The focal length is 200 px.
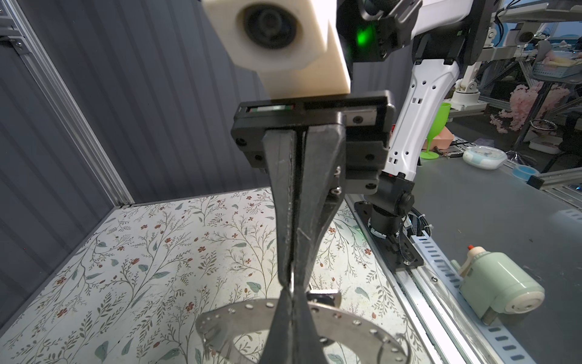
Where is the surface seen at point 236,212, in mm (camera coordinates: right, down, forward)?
(-154, 80, 581)

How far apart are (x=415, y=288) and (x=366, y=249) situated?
10.7cm

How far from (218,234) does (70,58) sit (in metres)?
0.552

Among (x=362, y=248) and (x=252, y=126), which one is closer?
(x=252, y=126)

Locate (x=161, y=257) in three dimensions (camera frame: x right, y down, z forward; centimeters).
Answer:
(-30.1, 16.3, 47.3)

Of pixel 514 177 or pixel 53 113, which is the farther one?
pixel 514 177

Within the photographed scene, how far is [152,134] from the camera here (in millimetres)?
618

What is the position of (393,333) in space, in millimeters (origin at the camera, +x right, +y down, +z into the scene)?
(159, 220, 317)

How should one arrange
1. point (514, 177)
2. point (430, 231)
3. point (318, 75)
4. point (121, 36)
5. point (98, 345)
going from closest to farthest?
point (318, 75)
point (98, 345)
point (430, 231)
point (121, 36)
point (514, 177)

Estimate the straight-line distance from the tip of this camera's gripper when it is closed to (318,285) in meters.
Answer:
0.325

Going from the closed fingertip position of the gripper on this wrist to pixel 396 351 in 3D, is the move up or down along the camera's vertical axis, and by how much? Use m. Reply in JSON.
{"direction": "down", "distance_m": 0.030}

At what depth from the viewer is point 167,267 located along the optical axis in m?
0.450

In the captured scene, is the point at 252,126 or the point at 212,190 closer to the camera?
the point at 252,126

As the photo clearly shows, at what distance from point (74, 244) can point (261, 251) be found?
1.699 ft

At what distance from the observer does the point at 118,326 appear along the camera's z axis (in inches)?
14.10

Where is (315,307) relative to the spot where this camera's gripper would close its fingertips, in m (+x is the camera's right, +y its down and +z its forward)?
(0.013, 0.007, 0.007)

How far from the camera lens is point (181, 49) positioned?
522 mm

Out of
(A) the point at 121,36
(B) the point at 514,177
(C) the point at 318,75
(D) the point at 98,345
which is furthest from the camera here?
(B) the point at 514,177

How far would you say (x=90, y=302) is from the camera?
399 millimetres

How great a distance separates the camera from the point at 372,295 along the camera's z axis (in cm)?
36.4

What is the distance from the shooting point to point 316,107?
0.127 metres

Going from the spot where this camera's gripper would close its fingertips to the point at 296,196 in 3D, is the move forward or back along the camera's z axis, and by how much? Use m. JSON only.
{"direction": "forward", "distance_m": 0.018}

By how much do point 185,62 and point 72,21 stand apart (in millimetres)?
245

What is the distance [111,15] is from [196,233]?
52.2cm

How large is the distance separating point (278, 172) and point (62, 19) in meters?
0.722

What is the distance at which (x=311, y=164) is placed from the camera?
10.8 cm

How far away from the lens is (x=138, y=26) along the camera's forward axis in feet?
1.610
